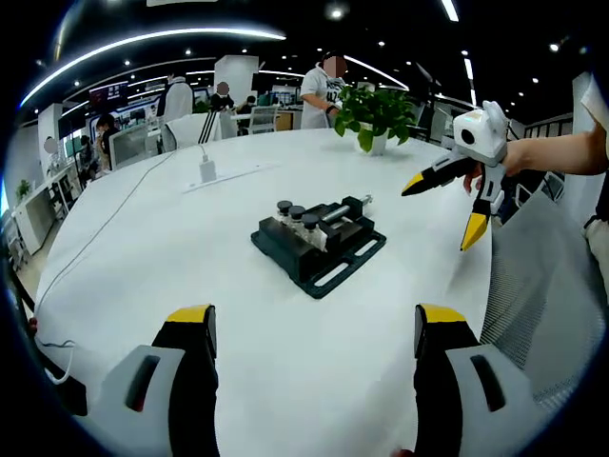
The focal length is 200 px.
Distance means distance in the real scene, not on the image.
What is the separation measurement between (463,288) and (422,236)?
12.1 centimetres

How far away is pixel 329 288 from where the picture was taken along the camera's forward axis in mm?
209

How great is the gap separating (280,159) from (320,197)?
296mm

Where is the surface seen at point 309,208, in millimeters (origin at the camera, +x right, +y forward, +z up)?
(-3, 366, 27)

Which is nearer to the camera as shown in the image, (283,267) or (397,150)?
(283,267)

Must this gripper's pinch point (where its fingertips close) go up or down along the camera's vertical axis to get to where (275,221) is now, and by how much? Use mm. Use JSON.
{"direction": "up", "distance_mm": 60}

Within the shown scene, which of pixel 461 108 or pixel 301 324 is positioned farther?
pixel 461 108

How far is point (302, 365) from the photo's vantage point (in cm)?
13.9

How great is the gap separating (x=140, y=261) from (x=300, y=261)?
240 mm

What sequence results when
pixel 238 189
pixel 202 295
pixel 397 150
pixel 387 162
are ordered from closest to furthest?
1. pixel 202 295
2. pixel 238 189
3. pixel 387 162
4. pixel 397 150

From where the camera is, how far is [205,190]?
0.411 m

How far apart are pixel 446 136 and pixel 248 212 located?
5.482 m

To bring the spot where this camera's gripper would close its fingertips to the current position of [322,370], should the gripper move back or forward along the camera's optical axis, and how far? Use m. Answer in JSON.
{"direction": "forward", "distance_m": 0.020}

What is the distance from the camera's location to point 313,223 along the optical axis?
213mm

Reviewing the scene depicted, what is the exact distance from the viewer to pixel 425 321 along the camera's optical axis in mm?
82

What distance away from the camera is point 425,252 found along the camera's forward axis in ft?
0.893

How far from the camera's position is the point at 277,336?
0.530ft

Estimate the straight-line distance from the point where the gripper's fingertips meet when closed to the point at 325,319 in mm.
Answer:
76

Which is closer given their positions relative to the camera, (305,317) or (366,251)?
(305,317)

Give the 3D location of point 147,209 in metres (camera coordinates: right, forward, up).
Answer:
(-0.352, 0.330, 0.027)

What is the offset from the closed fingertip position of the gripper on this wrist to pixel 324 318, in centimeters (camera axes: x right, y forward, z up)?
(1.0, 6.6, -3.5)

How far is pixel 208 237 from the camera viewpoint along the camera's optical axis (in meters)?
0.274

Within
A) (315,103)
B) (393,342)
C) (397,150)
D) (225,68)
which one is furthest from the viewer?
(225,68)

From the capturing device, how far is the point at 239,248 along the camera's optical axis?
0.259m

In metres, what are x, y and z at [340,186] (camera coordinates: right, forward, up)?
(0.067, 0.463, 0.085)

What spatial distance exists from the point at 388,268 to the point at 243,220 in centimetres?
23.4

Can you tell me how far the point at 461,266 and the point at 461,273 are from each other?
1.8 centimetres
